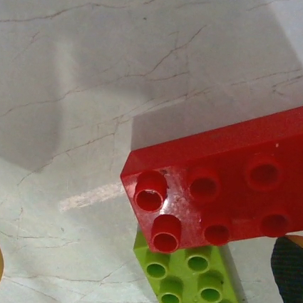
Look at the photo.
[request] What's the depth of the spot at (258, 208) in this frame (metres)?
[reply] 0.083 metres
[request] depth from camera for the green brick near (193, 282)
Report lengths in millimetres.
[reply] 114 millimetres
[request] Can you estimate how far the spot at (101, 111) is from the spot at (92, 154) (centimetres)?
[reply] 1.8 centimetres
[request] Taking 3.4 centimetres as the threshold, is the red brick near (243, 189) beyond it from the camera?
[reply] yes
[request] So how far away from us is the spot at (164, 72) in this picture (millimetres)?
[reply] 90 millimetres
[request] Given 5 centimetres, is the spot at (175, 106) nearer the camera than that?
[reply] no
